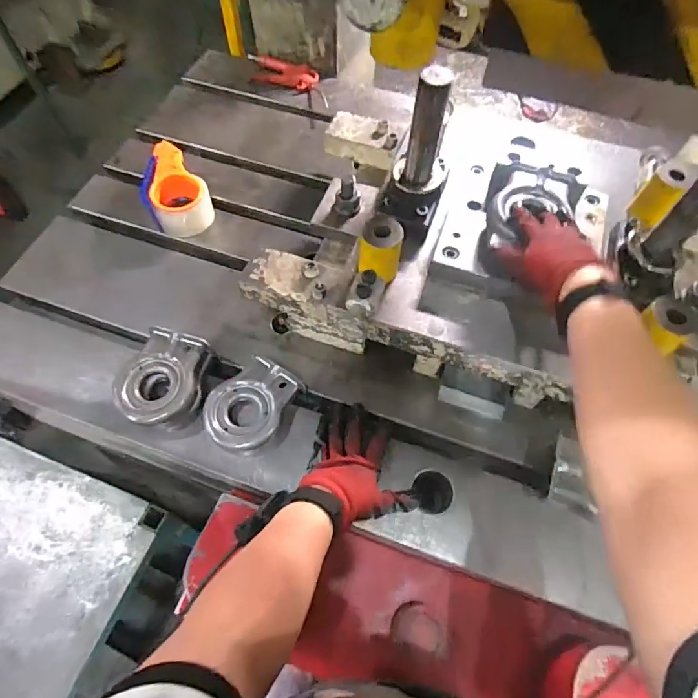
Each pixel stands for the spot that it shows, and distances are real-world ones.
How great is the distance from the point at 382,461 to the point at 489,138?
2.206 ft

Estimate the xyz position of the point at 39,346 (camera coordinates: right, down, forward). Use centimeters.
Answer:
(-44.2, -0.4, 65.6)

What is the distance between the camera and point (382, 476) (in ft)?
1.847

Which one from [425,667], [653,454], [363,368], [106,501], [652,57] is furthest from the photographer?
[106,501]

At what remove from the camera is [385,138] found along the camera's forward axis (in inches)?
28.89

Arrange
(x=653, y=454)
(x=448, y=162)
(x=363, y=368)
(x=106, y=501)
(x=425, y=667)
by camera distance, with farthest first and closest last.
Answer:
(x=106, y=501), (x=448, y=162), (x=363, y=368), (x=425, y=667), (x=653, y=454)

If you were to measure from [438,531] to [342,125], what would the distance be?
0.639 meters

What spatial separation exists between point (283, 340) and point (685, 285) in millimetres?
567

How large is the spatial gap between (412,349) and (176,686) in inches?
16.78

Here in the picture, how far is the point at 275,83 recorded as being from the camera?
0.961 meters

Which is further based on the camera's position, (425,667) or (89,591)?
(89,591)

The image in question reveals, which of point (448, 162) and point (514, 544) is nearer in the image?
point (514, 544)

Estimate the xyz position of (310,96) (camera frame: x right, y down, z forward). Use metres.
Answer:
(-0.078, -0.512, 0.931)

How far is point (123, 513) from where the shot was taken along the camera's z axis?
888 millimetres

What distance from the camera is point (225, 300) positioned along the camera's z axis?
71.0cm

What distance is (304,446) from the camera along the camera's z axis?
1.934 ft

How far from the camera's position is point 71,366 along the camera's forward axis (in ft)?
2.120

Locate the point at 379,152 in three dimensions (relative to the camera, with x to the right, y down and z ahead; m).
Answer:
(0.048, -0.315, 0.738)

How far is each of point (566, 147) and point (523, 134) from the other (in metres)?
0.089

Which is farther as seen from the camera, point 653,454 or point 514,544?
point 514,544

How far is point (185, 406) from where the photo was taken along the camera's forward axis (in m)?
0.587

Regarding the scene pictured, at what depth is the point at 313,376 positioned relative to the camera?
62.2cm

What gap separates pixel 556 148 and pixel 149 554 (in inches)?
44.25
